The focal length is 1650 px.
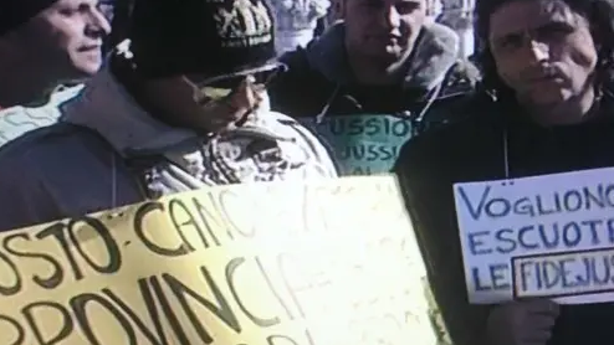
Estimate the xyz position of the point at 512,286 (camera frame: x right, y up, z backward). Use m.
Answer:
(0.35, -0.20, -2.83)

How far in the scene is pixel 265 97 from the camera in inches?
99.0

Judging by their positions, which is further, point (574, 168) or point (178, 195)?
point (574, 168)

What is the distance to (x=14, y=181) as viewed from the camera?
2361mm

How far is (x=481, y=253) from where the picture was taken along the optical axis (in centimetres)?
285

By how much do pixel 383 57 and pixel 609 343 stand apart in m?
0.88

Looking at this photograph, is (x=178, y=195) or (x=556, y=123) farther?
(x=556, y=123)

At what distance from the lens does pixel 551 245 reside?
285 cm

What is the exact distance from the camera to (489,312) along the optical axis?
2848 millimetres

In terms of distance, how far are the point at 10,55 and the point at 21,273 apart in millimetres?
1062

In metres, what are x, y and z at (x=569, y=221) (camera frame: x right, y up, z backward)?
(0.46, -0.09, -2.86)

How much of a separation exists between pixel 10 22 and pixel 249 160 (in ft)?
2.53

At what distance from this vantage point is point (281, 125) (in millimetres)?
2569

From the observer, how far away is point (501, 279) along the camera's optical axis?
112 inches

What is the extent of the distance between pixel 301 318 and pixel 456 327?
1.90 feet

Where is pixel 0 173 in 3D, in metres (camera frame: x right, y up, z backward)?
(-0.44, 0.00, -2.38)

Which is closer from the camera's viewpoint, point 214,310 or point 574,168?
point 214,310

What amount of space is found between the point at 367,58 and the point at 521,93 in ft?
1.96

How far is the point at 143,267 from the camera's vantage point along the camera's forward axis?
2160 millimetres

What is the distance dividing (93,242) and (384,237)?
1.50 ft

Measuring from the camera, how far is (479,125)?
9.75 ft
